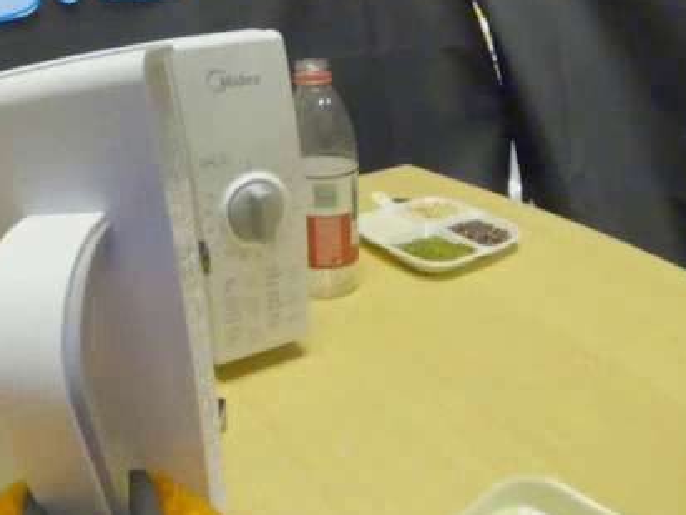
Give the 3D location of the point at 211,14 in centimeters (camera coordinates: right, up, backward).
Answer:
(-17.7, 45.5, -77.6)

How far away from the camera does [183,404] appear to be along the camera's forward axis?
133mm

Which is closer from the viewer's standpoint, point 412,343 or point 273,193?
point 273,193

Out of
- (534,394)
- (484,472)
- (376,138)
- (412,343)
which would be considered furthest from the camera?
(376,138)

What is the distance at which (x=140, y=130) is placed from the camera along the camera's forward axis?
0.098 m

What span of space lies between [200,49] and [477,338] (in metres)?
0.329

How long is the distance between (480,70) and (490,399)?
2.910ft

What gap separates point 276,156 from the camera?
1.063 ft

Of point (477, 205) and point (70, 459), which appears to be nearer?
point (70, 459)

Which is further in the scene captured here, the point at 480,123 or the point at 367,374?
the point at 480,123

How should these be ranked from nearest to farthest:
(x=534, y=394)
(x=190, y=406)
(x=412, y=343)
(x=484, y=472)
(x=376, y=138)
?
1. (x=190, y=406)
2. (x=484, y=472)
3. (x=534, y=394)
4. (x=412, y=343)
5. (x=376, y=138)

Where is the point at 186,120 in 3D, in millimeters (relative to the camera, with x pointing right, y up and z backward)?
(-84, 88, -281)

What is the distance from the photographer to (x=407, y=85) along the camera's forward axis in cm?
99.3

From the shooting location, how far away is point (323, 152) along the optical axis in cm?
42.9

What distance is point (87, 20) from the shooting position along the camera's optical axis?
651mm

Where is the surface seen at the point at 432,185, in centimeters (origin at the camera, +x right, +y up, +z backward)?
(14.0, 11.6, -77.8)

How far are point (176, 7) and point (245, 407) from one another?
0.711 m

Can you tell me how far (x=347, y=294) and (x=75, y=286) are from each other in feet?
1.360

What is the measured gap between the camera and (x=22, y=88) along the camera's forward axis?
91 millimetres

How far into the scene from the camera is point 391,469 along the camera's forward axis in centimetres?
30.9

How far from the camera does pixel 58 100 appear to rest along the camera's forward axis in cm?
9.2

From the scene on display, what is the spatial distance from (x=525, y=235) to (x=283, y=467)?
1.475 ft

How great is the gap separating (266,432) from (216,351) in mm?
76
